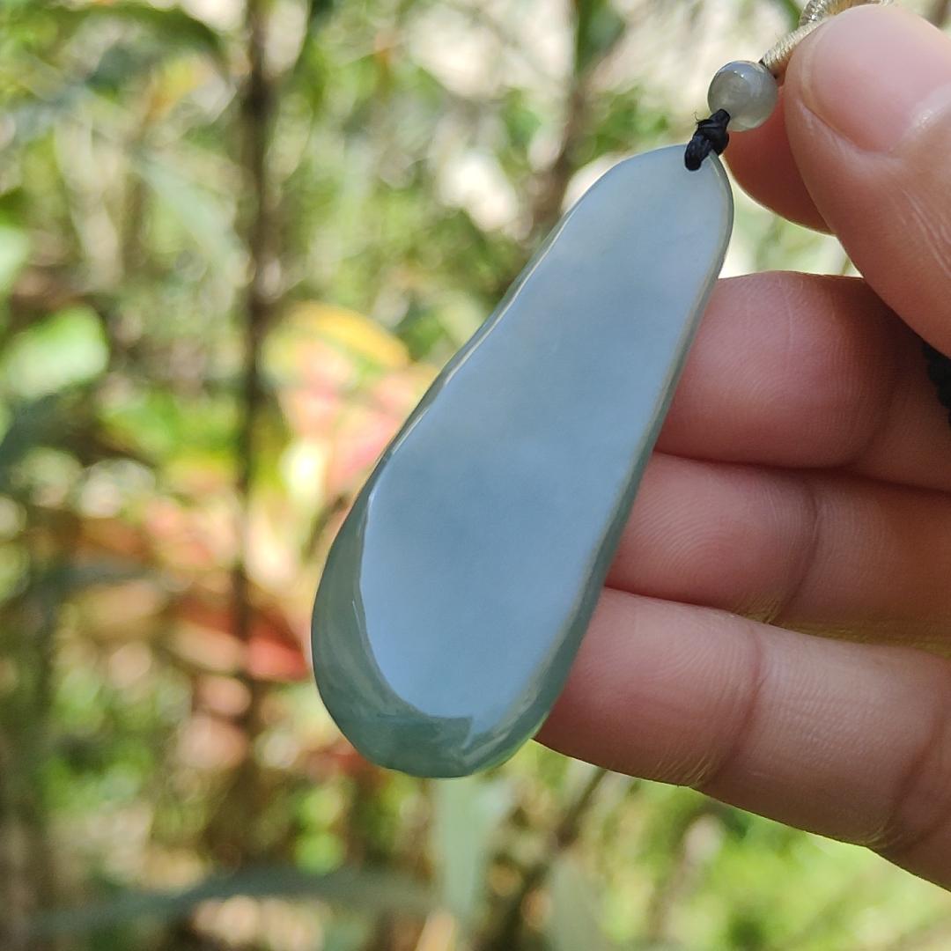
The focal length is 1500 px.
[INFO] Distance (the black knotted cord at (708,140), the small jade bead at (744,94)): 0.5 cm
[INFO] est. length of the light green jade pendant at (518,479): 5.8 cm
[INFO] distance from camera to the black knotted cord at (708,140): 13.4 cm
